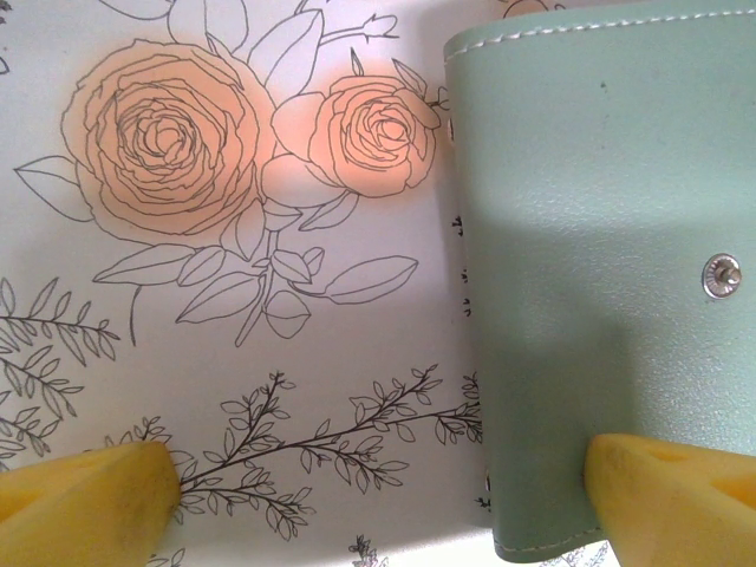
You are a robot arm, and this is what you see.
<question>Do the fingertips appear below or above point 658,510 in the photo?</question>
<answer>Above.</answer>
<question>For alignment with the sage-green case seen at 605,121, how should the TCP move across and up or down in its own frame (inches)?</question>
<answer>Right by 1.5 inches, up by 2.5 inches.</answer>
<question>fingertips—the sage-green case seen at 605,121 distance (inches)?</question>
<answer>About 3.0 inches.</answer>
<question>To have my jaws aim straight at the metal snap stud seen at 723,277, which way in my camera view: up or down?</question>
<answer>Up.</answer>
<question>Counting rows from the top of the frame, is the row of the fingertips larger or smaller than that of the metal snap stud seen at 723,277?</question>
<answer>Larger.</answer>
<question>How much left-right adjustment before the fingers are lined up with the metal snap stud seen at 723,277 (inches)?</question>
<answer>Right by 2.5 inches.</answer>
